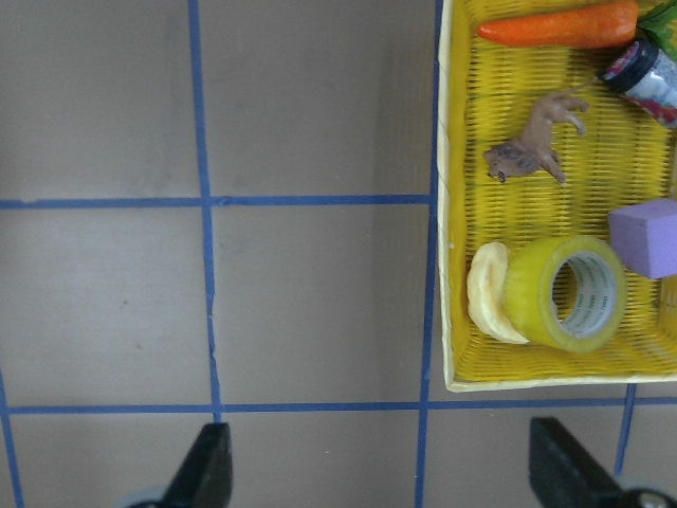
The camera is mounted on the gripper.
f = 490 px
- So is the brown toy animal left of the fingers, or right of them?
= right
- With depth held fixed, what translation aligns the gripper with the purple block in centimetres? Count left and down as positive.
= [-27, -4]
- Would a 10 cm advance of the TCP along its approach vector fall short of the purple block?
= yes
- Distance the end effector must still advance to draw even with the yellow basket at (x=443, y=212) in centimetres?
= 29
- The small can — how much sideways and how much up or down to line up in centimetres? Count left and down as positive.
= [-26, -19]
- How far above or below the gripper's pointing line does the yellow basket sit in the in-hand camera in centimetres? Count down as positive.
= -7
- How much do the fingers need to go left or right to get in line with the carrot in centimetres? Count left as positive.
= -18
